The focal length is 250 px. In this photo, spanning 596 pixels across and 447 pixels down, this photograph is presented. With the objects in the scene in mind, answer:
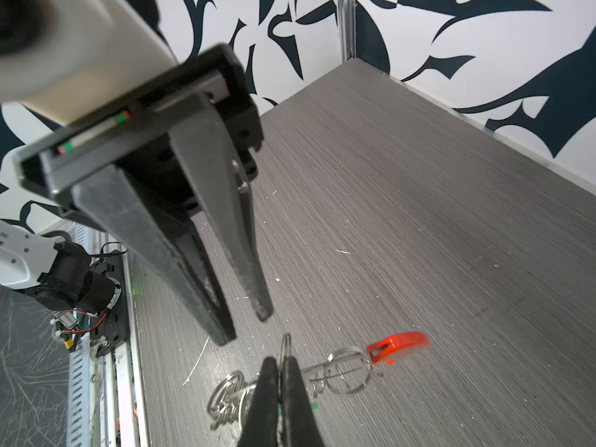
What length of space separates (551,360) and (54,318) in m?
0.799

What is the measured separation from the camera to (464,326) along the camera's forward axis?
0.330 metres

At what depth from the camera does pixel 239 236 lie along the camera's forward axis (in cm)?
9.7

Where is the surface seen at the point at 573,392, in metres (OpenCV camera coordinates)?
(0.291, 0.168, 0.281)

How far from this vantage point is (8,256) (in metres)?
0.296

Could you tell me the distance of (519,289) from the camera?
339 mm

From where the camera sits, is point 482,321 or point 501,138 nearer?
point 482,321

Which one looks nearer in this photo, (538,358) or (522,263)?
(538,358)

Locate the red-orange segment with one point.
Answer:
(398, 344)

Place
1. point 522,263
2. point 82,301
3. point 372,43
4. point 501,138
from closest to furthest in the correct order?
point 522,263
point 82,301
point 501,138
point 372,43

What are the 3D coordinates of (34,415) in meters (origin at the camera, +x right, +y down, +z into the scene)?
(-0.439, 0.299, 0.382)

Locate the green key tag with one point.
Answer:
(313, 405)

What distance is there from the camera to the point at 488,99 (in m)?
0.480

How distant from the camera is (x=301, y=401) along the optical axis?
0.069 metres

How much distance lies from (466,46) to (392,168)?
23.6cm

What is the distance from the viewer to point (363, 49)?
2.268ft

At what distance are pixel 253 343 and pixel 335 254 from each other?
0.598 feet

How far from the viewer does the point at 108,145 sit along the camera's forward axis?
92 mm

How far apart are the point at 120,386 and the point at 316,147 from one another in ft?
1.788
